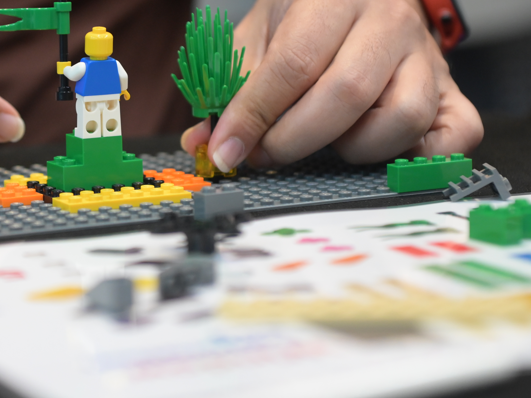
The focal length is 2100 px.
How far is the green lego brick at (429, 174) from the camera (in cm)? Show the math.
Endpoints: (386, 177), (472, 168)
Physical size ≈ 3.2 cm
Apparent size = sqrt((472 - 386)^2 + (177 - 168)^2) = 86 px
Depth = focal length * physical size / apparent size = 2100 * 3.2 / 86 = 78.1 cm
